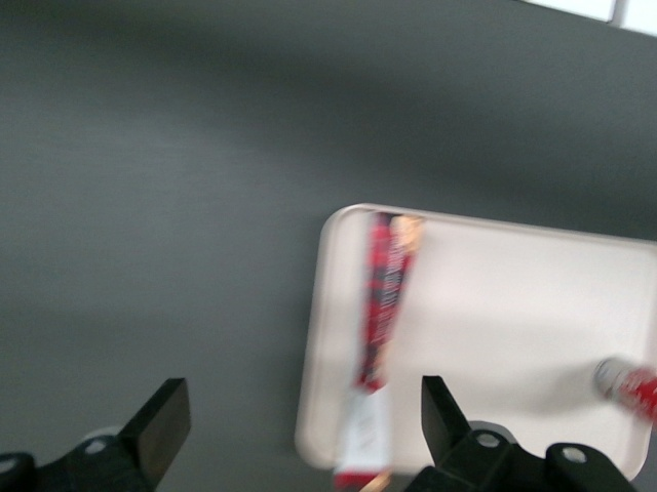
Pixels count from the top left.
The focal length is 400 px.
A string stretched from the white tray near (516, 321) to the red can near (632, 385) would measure 12.2 centimeters.
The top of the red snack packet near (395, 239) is 1.7 centimeters above the table.
